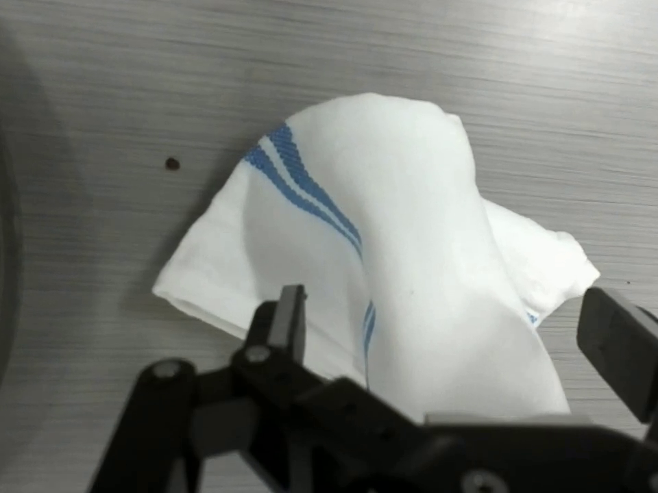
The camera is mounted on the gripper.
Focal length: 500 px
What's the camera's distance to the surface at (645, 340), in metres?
It's 0.126 m away.
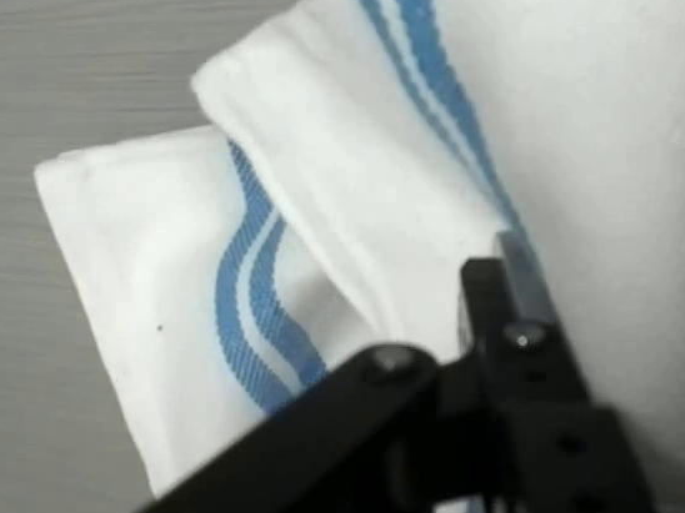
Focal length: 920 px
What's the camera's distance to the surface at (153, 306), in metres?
It's 0.295 m away.
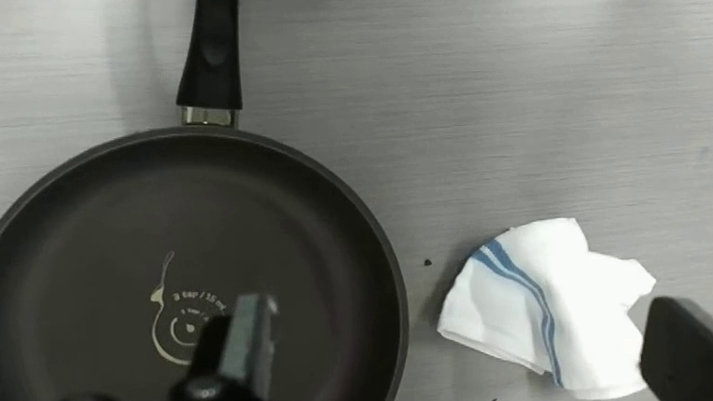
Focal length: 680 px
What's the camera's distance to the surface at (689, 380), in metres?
It's 0.143 m away.
